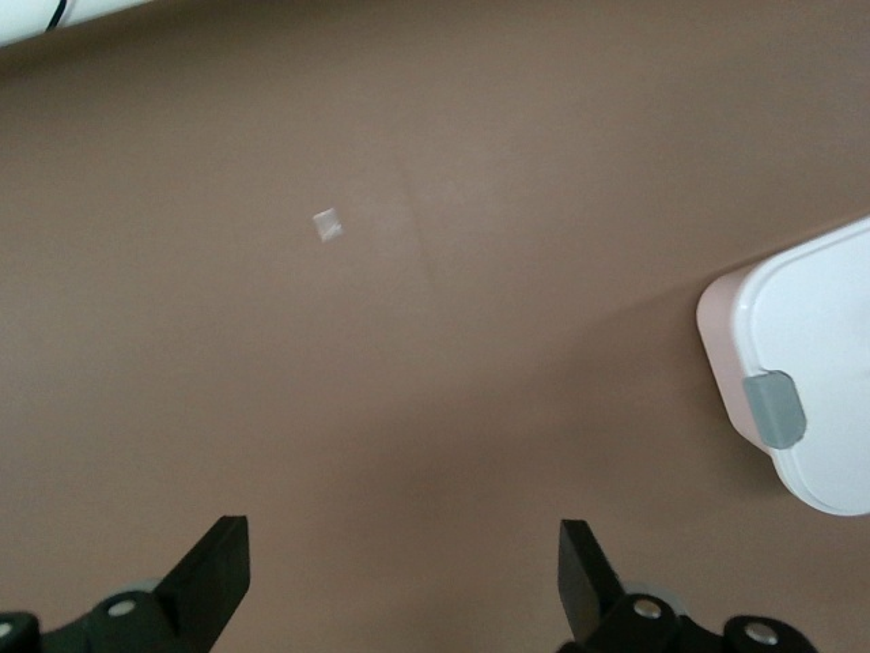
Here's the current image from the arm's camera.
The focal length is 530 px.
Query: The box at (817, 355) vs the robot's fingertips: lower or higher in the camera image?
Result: Higher.
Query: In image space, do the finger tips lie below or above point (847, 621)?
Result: Above.
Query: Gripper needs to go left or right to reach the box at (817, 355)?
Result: Right.
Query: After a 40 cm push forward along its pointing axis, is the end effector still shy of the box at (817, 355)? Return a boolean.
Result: False
